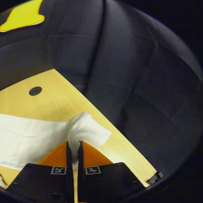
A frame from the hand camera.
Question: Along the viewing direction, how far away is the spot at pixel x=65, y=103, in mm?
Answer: 266 millimeters

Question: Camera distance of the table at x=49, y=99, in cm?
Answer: 26.1 centimeters

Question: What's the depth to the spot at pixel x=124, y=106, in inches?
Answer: 25.2 inches

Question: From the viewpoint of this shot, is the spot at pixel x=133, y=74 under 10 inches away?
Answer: Nope

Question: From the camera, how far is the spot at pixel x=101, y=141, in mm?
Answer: 169 millimeters

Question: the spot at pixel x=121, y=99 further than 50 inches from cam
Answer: Nope

